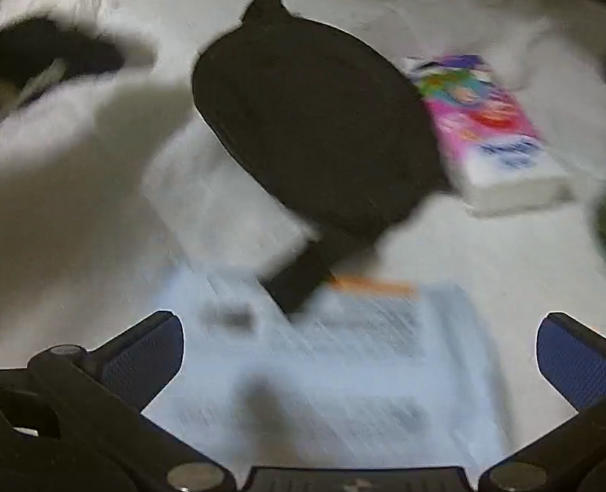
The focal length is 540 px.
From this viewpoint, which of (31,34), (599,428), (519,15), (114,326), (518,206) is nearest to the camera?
(599,428)

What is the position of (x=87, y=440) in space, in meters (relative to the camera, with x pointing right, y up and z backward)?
(-0.030, -0.027, -0.069)

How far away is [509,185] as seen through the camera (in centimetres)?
26.1

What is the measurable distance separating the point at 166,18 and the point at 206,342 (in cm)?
24.4

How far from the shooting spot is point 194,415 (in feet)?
0.689

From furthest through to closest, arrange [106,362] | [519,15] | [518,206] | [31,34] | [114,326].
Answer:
[519,15] → [518,206] → [114,326] → [31,34] → [106,362]

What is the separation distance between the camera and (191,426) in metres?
0.207

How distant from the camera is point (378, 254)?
0.862 ft

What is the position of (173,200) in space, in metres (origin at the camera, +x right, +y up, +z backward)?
(-0.068, 0.023, -0.285)

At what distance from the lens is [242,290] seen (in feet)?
0.822

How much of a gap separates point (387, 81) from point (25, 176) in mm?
221

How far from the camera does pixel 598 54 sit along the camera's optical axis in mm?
313

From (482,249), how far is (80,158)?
23.4 centimetres

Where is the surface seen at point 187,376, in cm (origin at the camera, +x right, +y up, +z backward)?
(-4.8, -5.4, -22.2)

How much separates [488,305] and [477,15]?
0.756 feet

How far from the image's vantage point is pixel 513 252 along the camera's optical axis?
0.855 feet

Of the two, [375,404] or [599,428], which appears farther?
[375,404]

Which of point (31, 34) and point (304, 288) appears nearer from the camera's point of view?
point (31, 34)

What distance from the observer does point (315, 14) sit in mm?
335

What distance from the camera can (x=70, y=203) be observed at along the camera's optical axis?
28.7 centimetres

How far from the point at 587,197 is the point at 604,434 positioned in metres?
0.258

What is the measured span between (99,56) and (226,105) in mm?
71

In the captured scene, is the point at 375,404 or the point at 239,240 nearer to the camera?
the point at 375,404
